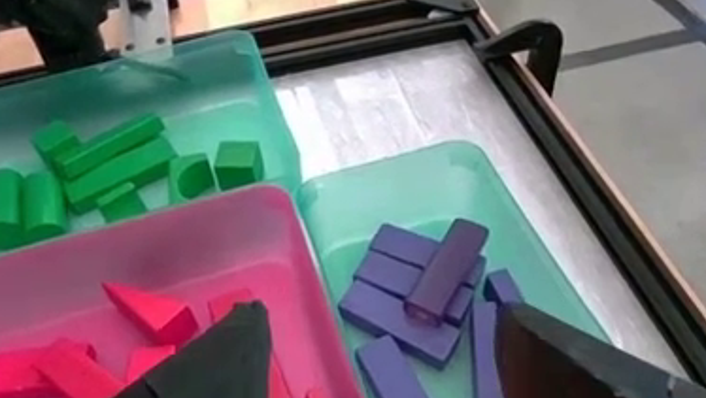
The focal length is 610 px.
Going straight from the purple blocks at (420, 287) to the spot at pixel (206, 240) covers 14.3 cm.
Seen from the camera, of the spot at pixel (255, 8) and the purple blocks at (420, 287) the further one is the spot at pixel (255, 8).
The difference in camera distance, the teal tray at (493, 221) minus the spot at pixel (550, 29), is -14.6 cm.
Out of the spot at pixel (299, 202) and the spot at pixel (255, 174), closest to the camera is the spot at pixel (299, 202).
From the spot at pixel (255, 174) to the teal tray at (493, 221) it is 17.9 cm.
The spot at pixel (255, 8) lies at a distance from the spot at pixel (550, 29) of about 30.0 cm.
